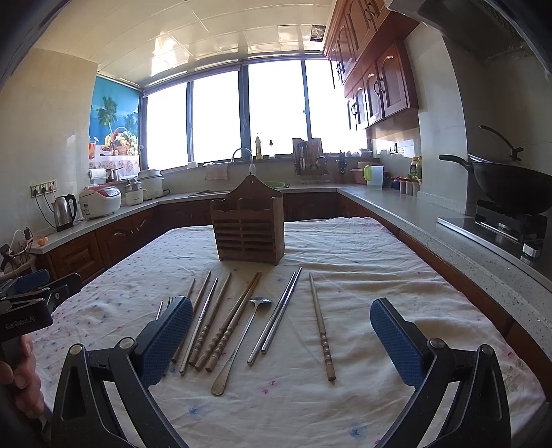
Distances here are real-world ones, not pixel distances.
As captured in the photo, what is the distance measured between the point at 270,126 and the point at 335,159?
2.608ft

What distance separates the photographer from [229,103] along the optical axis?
1963 mm

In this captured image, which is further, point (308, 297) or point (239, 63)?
point (239, 63)

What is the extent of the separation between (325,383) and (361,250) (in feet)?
1.194

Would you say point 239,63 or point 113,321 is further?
point 239,63

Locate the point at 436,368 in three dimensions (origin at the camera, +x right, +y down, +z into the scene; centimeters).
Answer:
(5.2, 4.4, 4.6)

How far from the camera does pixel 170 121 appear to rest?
6.634 feet

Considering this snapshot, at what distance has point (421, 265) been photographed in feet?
1.224

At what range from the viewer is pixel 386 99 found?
941mm

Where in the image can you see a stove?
(499,225)

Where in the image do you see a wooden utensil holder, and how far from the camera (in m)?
[249, 227], 0.435 m

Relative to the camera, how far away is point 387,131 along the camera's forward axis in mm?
1396

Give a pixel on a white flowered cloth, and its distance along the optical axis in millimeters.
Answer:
[345,248], 497 millimeters

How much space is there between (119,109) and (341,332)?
2733mm

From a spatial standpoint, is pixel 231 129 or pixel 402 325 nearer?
pixel 402 325

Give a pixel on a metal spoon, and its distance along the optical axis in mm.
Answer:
[242,339], 235 mm

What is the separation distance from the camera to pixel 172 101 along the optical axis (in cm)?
193.9

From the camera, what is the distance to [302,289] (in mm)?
342

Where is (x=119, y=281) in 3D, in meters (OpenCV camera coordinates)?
(-0.362, 0.101, 0.371)

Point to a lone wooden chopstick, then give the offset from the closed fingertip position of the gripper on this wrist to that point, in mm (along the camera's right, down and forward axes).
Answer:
(322, 331), offset (50, 79, 109)

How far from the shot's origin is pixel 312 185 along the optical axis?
1625 millimetres

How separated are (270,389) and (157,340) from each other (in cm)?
15.1
